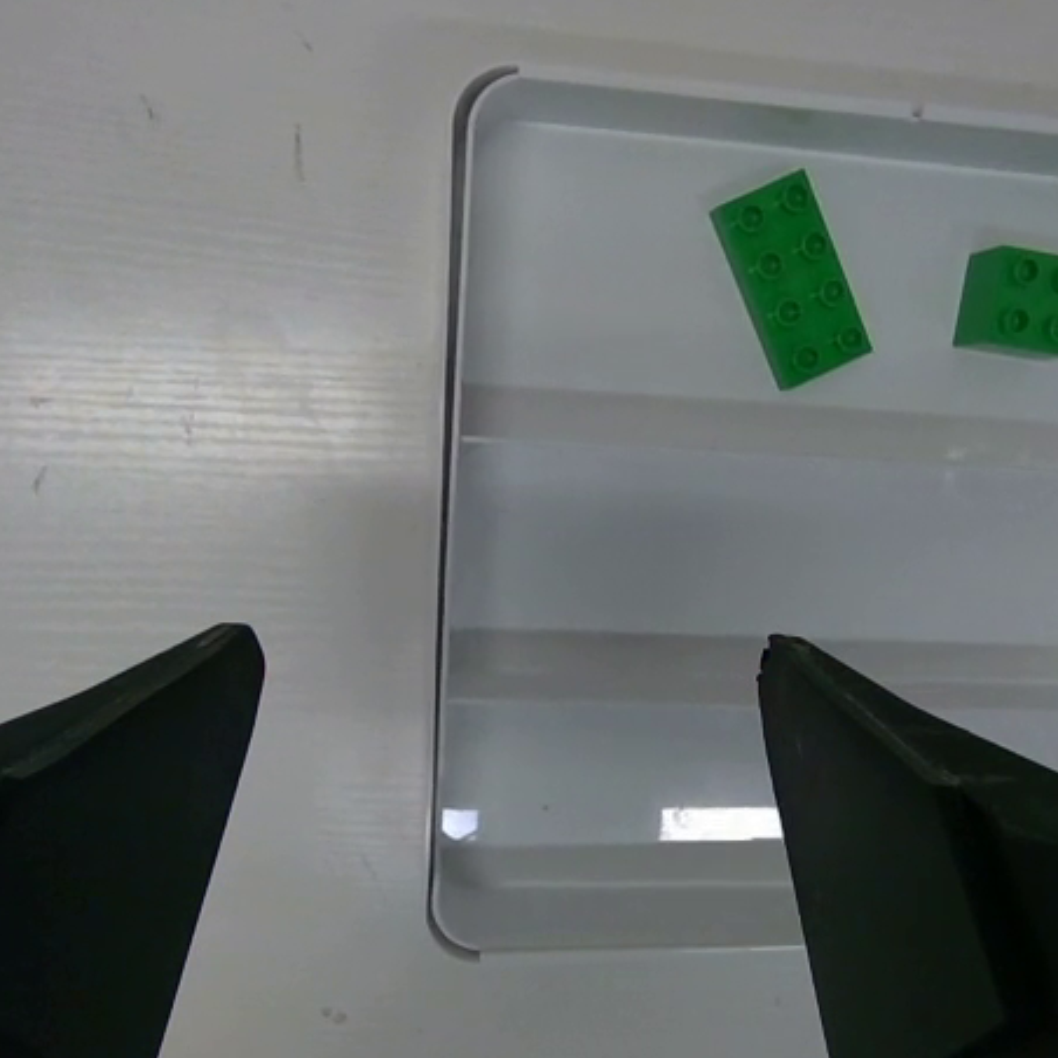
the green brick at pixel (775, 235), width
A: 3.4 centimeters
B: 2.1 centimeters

A

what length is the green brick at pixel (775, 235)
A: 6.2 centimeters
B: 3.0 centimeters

A

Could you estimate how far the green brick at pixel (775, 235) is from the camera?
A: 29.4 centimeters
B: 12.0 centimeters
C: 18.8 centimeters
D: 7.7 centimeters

A

